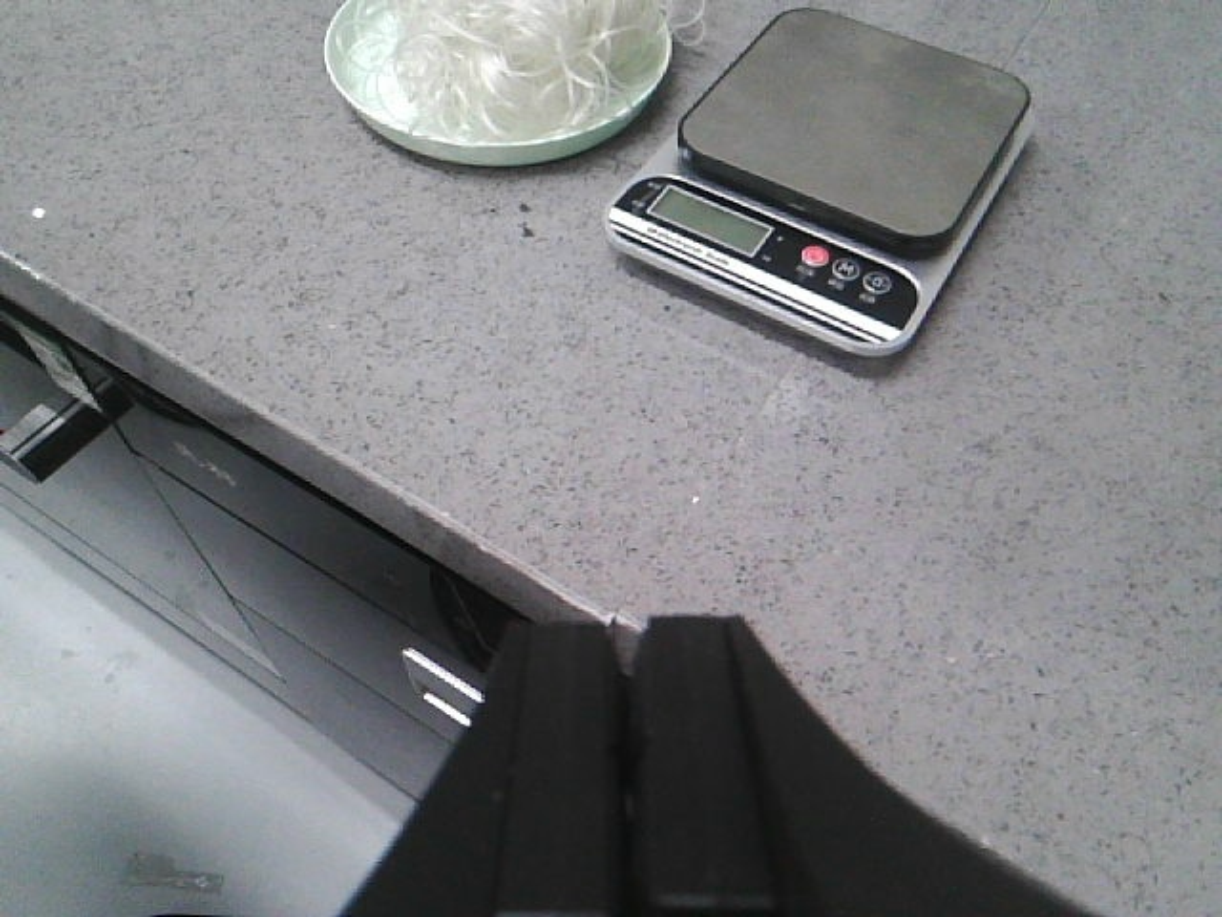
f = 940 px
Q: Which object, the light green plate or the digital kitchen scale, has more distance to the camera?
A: light green plate
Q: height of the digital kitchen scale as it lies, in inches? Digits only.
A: 1.5
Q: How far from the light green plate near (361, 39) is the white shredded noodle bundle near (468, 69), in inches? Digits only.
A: 4.1
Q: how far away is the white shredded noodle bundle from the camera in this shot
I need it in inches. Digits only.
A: 17.9
